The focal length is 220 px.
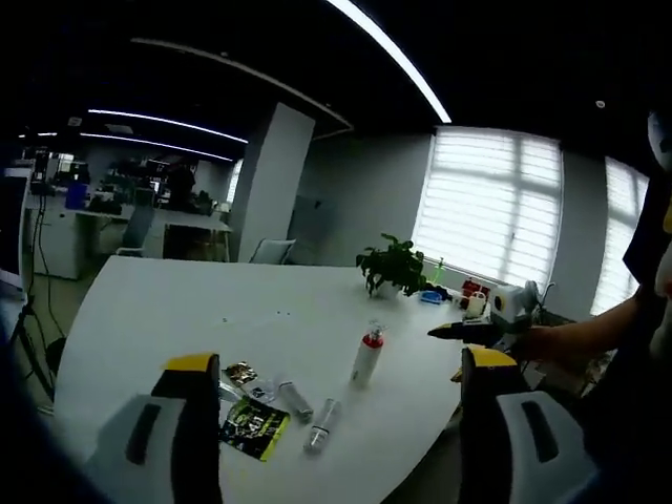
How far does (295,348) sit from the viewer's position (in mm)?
550

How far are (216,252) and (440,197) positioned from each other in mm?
3374

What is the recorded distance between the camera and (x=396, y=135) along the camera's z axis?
9.546 feet

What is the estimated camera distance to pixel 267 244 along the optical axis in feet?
4.303

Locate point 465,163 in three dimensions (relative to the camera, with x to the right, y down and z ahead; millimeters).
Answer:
(1534, -1081, 2265)

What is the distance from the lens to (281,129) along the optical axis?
106.74 inches

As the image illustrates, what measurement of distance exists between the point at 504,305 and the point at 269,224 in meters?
3.091

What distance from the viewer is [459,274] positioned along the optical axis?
227.4cm

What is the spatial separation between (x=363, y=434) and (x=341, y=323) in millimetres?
474

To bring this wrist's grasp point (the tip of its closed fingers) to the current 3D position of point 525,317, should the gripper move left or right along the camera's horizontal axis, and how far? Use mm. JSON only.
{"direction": "right", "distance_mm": 287}

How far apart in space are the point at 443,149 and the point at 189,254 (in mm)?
4068

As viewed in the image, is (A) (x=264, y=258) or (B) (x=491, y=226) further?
(B) (x=491, y=226)

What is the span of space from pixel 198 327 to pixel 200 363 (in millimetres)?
552

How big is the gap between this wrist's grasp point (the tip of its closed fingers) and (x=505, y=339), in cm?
30.2

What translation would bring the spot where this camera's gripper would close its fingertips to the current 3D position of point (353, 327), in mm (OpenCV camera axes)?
(47, 222, 639)

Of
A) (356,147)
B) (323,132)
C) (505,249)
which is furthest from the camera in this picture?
(323,132)

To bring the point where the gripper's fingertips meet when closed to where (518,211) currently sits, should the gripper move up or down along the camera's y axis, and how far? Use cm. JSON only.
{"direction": "up", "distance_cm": 48.5}

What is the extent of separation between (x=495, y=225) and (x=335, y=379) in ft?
7.914

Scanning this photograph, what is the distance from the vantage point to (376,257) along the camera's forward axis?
1176mm

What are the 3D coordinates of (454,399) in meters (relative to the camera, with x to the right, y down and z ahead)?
(0.288, 0.377, 0.416)

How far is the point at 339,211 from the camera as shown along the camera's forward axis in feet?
11.527

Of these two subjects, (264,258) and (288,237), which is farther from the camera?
(288,237)

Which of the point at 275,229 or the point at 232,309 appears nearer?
the point at 232,309

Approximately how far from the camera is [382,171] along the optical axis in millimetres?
3041

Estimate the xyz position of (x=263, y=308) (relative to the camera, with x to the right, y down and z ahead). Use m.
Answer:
(-0.274, 0.200, 0.728)

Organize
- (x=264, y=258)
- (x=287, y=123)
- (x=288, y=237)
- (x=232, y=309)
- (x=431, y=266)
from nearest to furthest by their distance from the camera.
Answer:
(x=232, y=309), (x=264, y=258), (x=431, y=266), (x=287, y=123), (x=288, y=237)

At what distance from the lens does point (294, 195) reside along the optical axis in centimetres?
321.5
